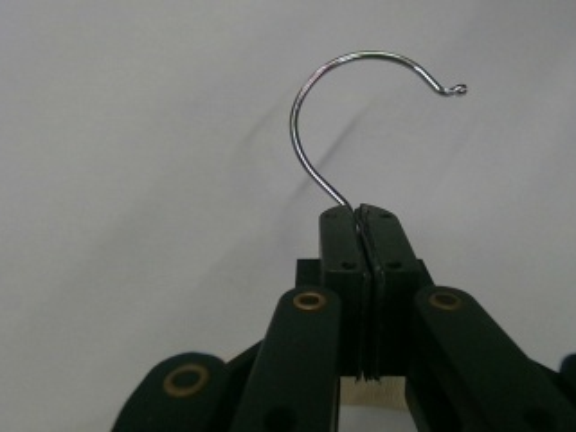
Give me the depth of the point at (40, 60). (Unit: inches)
6.9 inches
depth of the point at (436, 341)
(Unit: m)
0.060 meters
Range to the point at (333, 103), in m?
0.153 meters
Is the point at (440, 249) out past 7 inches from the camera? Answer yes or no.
No
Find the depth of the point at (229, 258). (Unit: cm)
13.4 centimeters
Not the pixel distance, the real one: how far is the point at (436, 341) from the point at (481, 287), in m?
0.072 meters
